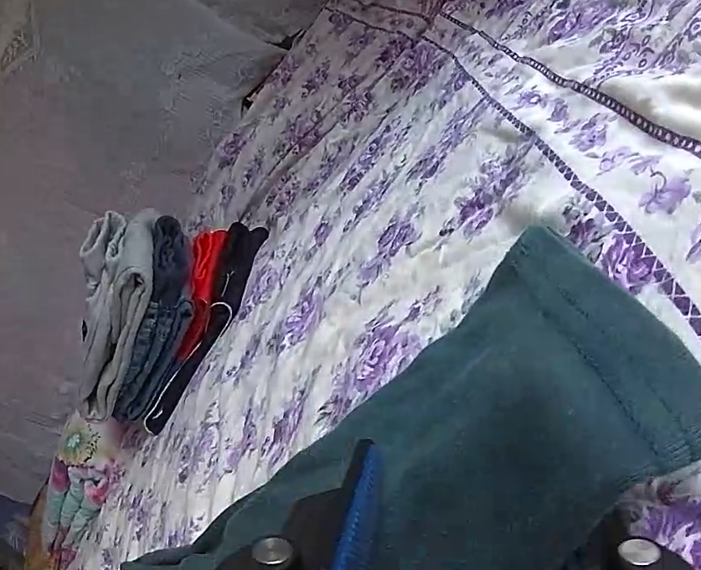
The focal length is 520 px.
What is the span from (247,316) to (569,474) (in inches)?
16.45

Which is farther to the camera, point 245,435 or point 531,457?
point 245,435

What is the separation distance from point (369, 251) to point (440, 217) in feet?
0.228

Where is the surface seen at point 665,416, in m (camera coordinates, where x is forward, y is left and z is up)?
(0.078, -0.056, -0.023)

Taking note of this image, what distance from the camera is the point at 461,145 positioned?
273 millimetres

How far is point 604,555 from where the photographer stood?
0.228 ft

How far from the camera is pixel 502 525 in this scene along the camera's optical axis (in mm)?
93

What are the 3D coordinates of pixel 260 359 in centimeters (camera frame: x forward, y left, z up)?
(38.2, 6.8, -5.4)

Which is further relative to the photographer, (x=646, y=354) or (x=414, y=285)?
(x=414, y=285)

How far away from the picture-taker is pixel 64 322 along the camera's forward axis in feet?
3.508

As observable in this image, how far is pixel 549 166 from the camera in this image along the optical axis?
179 mm

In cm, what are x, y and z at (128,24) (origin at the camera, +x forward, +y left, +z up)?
(75.3, 40.2, 44.4)

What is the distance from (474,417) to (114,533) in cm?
66.6

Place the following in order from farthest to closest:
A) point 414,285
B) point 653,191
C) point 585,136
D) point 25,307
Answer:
1. point 25,307
2. point 414,285
3. point 585,136
4. point 653,191

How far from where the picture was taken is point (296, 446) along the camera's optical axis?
0.240m

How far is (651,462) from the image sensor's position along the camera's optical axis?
0.243ft

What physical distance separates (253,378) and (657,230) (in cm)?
31.4

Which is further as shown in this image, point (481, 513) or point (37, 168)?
point (37, 168)

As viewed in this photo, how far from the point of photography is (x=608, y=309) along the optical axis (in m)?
0.105

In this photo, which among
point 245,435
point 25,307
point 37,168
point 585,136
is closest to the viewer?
point 585,136

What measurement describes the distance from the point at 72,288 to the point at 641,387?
116.7cm

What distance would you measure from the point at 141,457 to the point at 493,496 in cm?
68.4

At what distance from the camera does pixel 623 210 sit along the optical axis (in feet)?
0.428
